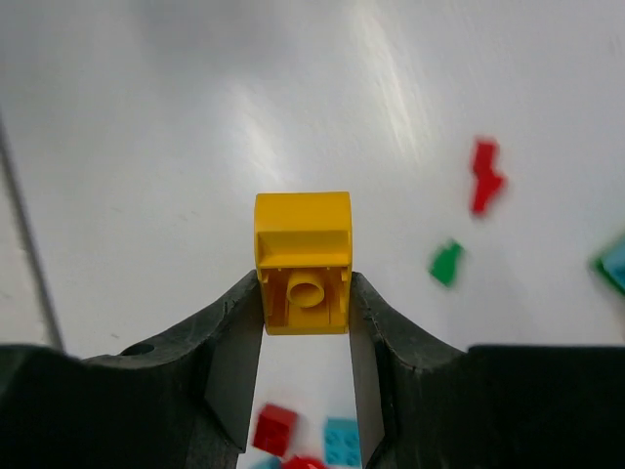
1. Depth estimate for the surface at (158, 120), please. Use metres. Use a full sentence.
The camera depth at the surface at (158, 120) is 0.364 m.
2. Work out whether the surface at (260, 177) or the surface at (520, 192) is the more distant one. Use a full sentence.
As for the surface at (260, 177) and the surface at (520, 192), the farther away is the surface at (260, 177).
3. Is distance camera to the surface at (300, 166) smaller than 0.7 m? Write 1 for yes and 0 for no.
1
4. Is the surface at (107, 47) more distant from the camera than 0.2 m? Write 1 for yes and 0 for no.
1
